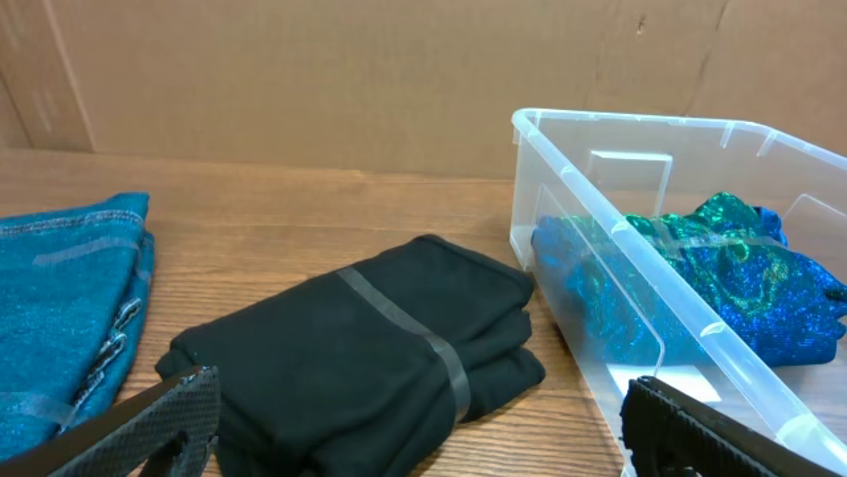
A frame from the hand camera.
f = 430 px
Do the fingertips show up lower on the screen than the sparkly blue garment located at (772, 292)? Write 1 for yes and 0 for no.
1
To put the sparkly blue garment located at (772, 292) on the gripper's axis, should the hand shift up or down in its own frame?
down
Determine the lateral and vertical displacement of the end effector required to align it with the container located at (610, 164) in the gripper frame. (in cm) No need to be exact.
right: 20, then down: 6
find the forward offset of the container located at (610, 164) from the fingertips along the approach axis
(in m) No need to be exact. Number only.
0.37
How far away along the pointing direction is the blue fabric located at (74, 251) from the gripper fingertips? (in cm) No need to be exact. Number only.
22
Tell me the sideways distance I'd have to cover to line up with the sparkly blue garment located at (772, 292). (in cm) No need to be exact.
right: 26
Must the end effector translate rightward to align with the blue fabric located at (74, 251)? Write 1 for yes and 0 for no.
0
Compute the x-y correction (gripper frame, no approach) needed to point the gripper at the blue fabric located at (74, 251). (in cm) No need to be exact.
left: 27, then down: 8
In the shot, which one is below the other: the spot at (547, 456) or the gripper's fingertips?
the spot at (547, 456)
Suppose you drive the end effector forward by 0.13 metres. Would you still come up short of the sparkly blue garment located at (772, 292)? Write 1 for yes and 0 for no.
1
